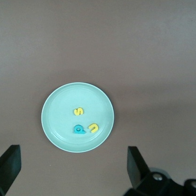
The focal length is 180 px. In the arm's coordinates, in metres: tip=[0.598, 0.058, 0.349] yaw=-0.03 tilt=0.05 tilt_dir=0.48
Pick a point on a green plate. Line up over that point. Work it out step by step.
Green plate: pixel (60, 121)
Going straight down, the gripper lands at: (76, 94)
Offset right in the picture ≈ -0.047 m
Offset up in the picture ≈ -0.076 m
Picture right, in the arm's axes = (cos(yaw), sin(yaw)) = (cos(-0.03), sin(-0.03)) = (1.000, -0.030)
Picture up, in the arm's axes = (-sin(yaw), cos(yaw)) = (0.030, 1.000)
Move = offset right · picture right + offset up · picture up = -0.047 · (1.000, -0.030) + (-0.076) · (0.030, 1.000) = (-0.049, -0.075) m
Goal = tip + move = (0.598, 0.058) + (-0.049, -0.075) = (0.549, -0.017) m
Distance to move = √((-0.049)² + (-0.075)²) = 0.090 m
Lined up already (within 0.02 m)? 0.090 ≥ 0.02, so no
